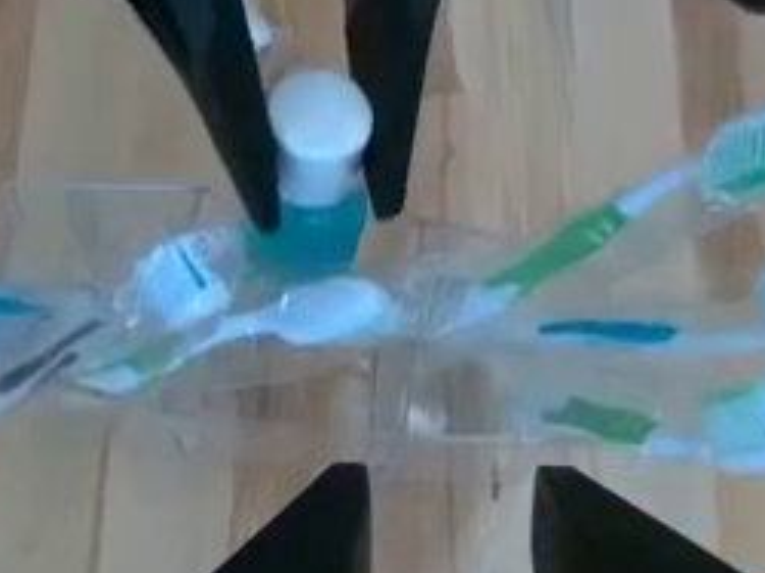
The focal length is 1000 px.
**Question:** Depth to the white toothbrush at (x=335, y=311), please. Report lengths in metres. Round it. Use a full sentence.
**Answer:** Along the camera's viewing axis, the white toothbrush at (x=335, y=311) is 0.20 metres out.

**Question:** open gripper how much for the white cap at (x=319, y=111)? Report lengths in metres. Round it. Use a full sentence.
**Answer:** Measured across, the white cap at (x=319, y=111) comes to 0.02 metres.

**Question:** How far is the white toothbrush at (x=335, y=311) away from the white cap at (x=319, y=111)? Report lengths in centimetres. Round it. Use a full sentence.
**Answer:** As the crow flies, the white toothbrush at (x=335, y=311) to the white cap at (x=319, y=111) is 4 centimetres.

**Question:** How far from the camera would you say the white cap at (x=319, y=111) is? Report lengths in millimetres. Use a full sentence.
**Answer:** From where the picture was taken, the white cap at (x=319, y=111) is about 200 millimetres away.

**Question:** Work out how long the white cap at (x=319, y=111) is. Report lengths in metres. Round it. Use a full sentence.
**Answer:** Measured end to end, the white cap at (x=319, y=111) is approximately 0.03 metres.

